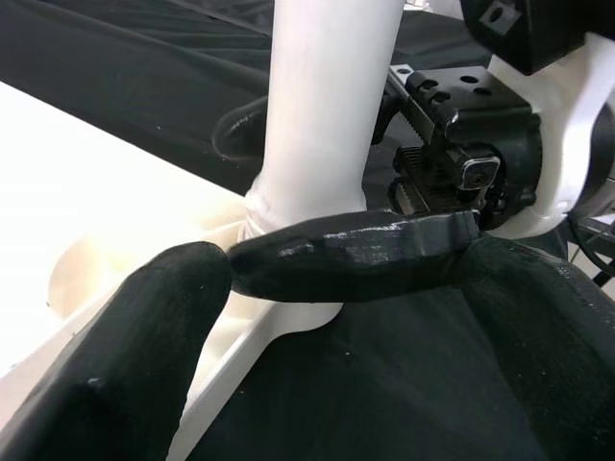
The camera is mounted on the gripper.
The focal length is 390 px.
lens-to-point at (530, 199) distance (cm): 13
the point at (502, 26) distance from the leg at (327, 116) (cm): 6
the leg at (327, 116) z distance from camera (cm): 12
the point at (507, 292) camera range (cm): 8
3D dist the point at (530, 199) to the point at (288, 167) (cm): 8
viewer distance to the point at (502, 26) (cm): 11
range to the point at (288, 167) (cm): 14
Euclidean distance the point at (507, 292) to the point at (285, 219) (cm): 9
